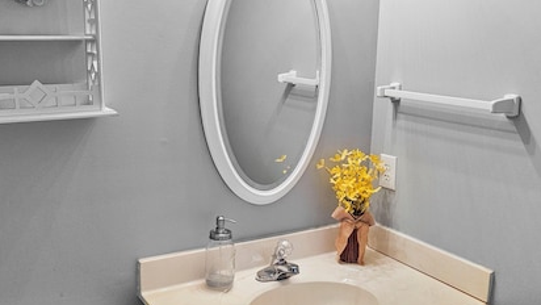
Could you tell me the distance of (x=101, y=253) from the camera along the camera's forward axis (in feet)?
5.05

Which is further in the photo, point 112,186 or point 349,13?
point 349,13

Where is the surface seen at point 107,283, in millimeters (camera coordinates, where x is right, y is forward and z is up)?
(-437, 1563, -349)

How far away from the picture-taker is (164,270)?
5.32ft

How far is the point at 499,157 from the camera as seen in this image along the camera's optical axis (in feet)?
5.14

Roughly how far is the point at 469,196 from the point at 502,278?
0.23m

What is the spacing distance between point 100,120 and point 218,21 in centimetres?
41

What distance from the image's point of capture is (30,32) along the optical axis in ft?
4.48

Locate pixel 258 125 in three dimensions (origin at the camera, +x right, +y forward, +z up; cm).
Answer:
(-4, 174, 8)

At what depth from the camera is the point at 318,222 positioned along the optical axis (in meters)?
1.93

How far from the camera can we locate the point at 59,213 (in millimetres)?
1462

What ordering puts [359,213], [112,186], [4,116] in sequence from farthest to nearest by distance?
1. [359,213]
2. [112,186]
3. [4,116]

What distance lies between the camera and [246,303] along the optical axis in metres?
1.58

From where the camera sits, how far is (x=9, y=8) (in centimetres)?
133

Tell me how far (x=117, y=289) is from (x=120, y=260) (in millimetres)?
82

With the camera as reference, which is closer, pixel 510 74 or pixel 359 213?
pixel 510 74

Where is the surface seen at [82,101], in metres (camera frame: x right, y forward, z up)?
(-0.45, 1.39, 0.12)

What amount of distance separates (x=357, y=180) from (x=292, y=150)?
22cm

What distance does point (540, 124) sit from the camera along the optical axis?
57.8 inches

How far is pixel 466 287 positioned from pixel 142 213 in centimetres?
91

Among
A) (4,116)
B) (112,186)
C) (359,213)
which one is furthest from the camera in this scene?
(359,213)

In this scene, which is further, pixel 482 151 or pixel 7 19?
pixel 482 151

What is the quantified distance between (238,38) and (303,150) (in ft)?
1.35
